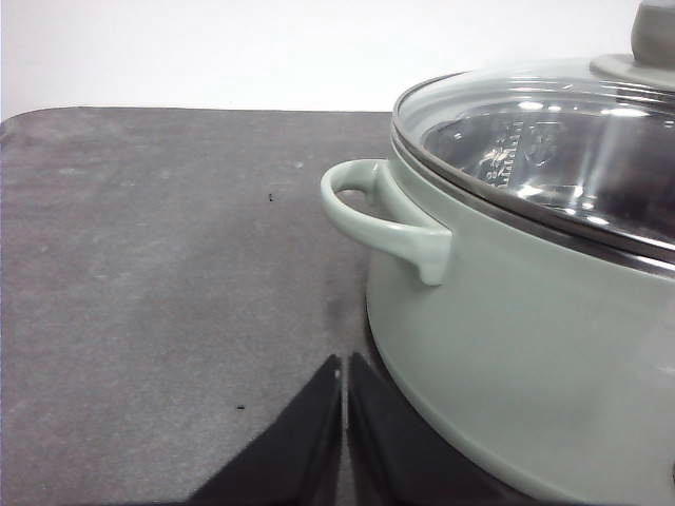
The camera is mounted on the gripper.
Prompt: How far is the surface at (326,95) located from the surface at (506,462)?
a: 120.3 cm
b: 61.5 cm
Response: b

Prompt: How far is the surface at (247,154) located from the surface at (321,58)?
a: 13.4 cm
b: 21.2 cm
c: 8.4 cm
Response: b

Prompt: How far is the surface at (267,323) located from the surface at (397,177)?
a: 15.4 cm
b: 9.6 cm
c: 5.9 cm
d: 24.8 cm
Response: a

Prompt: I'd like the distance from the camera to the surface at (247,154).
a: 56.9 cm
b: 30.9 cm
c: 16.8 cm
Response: a

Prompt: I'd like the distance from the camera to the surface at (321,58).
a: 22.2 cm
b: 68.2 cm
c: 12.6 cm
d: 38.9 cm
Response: b

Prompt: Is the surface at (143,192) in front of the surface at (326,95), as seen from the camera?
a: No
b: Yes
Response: b

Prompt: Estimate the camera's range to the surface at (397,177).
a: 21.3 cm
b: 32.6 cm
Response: a

